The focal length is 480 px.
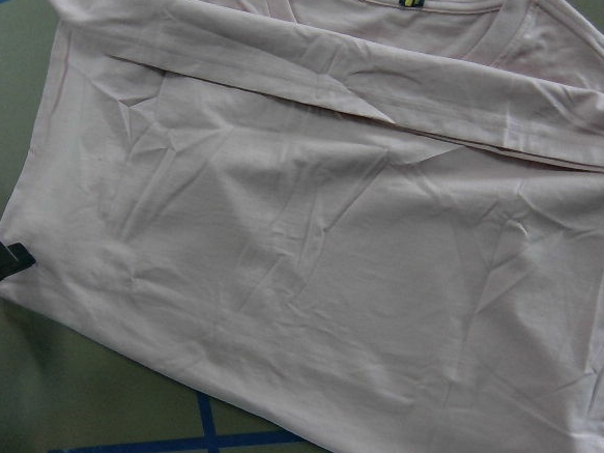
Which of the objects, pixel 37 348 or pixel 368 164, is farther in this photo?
pixel 37 348

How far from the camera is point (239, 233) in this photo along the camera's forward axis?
36.4 cm

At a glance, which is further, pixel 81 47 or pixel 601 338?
pixel 81 47

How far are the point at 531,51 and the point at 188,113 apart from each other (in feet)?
0.807

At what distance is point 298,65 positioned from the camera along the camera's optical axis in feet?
1.141

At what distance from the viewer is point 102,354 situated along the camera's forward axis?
0.394 meters

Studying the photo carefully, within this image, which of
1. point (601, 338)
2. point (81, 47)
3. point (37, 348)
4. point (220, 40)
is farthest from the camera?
point (37, 348)

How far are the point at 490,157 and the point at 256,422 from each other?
260 mm

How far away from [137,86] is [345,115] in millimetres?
167

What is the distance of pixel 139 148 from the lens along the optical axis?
37.7 centimetres

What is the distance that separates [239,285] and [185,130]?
0.127m

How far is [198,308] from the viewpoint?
1.227 ft

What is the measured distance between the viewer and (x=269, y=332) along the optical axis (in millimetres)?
363

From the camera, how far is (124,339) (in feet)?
1.271

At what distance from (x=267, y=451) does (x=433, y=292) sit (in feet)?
0.577

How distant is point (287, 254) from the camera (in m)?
0.357

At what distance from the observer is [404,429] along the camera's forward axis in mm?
341

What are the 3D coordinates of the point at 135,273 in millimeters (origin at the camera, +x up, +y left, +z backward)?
(-38, 134, -383)

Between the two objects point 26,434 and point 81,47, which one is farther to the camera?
point 26,434

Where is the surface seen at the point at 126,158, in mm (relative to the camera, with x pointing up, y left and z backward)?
(55, 140, -380)

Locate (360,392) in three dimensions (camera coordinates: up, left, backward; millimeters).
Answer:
(-120, -42, -348)

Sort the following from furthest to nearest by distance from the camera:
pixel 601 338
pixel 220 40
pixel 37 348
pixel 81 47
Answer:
1. pixel 37 348
2. pixel 81 47
3. pixel 220 40
4. pixel 601 338

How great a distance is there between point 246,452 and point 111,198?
227mm
